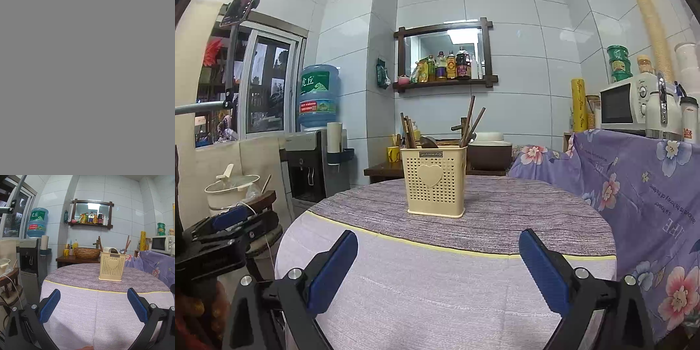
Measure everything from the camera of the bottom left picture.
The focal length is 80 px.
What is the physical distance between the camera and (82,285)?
0.377m

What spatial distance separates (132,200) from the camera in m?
1.183

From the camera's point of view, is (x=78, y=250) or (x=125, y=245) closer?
(x=78, y=250)

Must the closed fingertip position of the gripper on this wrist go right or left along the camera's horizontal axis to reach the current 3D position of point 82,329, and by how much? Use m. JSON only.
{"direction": "left", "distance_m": 0.026}

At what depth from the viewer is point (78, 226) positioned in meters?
1.373

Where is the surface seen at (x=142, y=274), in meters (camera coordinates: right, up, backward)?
(0.442, -0.093, -0.562)

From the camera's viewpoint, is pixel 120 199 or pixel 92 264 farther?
pixel 120 199

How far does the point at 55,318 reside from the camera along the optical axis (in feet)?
0.550

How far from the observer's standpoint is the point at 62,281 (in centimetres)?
38.9

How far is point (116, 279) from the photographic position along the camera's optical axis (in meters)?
0.440

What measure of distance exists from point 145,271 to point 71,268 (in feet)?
3.309

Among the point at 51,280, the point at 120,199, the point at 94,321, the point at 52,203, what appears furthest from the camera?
the point at 120,199

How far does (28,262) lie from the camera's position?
0.841 meters

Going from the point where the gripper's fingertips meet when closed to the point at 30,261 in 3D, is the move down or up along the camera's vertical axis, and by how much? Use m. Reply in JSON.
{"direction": "up", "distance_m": 0.061}

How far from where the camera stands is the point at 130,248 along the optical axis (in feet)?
4.601

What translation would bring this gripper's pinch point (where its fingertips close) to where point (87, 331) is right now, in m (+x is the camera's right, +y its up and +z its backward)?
(-0.014, -0.117, -0.013)

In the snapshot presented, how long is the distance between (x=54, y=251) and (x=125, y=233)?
1.255m

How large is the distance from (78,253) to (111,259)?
0.695 metres

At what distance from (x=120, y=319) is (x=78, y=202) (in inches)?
66.66

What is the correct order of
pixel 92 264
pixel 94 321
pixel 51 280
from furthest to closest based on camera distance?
pixel 92 264, pixel 51 280, pixel 94 321

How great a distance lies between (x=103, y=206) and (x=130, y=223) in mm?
610

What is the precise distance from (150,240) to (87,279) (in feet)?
4.221

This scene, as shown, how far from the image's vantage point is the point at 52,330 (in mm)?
129

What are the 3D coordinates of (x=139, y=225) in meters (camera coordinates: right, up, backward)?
(1.027, 0.758, -1.292)

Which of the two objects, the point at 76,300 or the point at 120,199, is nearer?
the point at 76,300

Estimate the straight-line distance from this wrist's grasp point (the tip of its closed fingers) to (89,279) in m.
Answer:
0.318

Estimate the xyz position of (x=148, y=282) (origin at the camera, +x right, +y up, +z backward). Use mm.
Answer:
(373, -124, -395)
